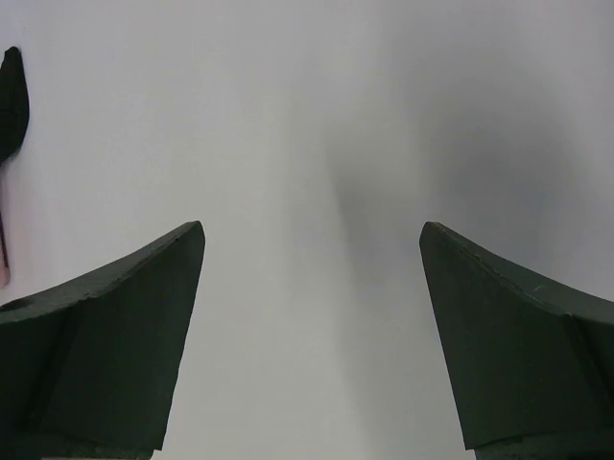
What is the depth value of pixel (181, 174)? ~297 millimetres
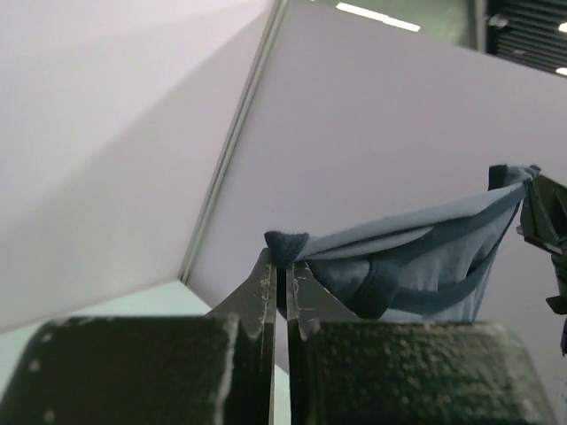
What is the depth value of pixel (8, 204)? ~617 millimetres
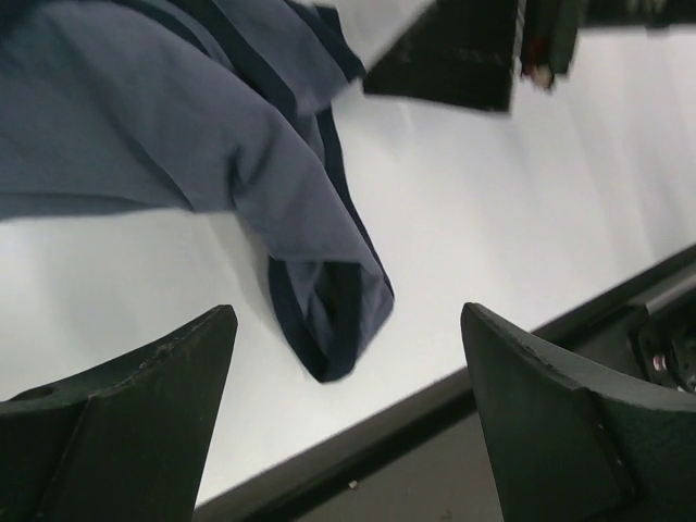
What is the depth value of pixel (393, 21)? ~300 millimetres
